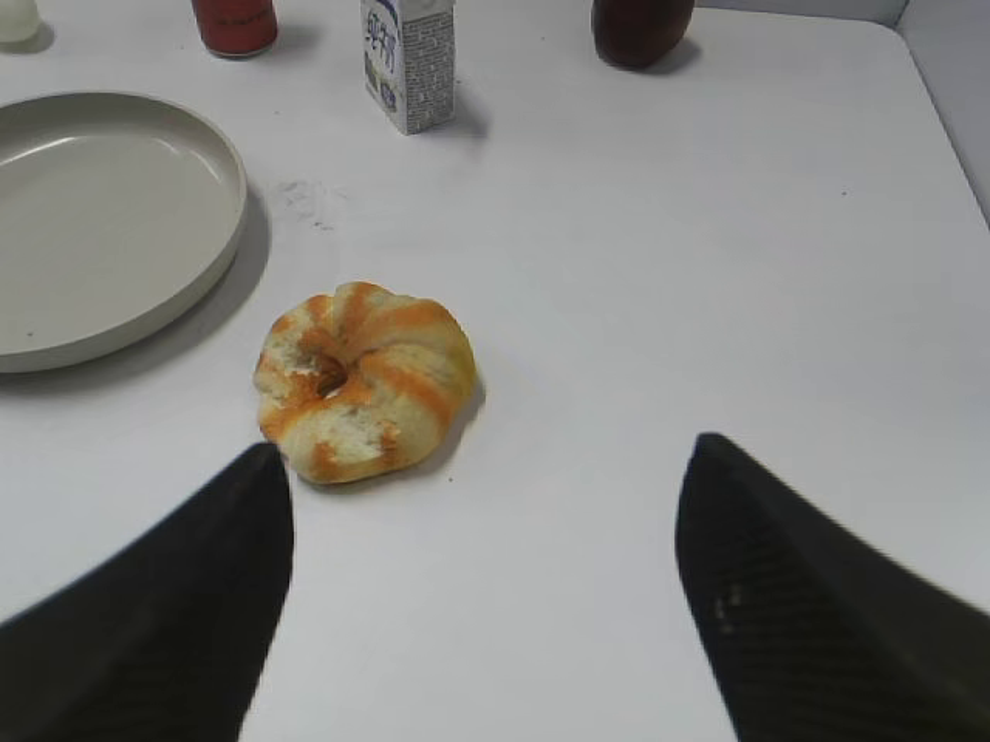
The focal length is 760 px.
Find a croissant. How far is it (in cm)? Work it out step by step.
Position in the image: (367, 382)
Edge pixels: (259, 407), (473, 350)
Span in pixels = √((473 - 259)² + (407 - 350)²) = 221 px
Real span ≈ 10.4 cm
Depth = focal length · real span / span in pixels = 760 · 10.4 / 221 = 35.8 cm
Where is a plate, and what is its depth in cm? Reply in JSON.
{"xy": [203, 155], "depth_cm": 47.1}
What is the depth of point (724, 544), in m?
0.102
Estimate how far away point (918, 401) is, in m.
0.390
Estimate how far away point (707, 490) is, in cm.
10.7
